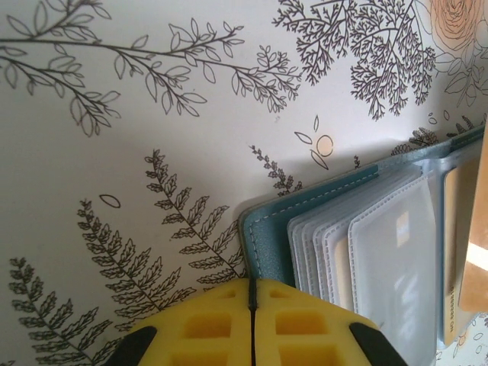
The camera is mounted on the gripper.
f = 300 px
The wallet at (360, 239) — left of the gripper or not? No
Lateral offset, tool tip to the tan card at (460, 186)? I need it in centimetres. Right: 8.7 centimetres
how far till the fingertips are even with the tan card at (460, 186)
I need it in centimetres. 4.0 centimetres
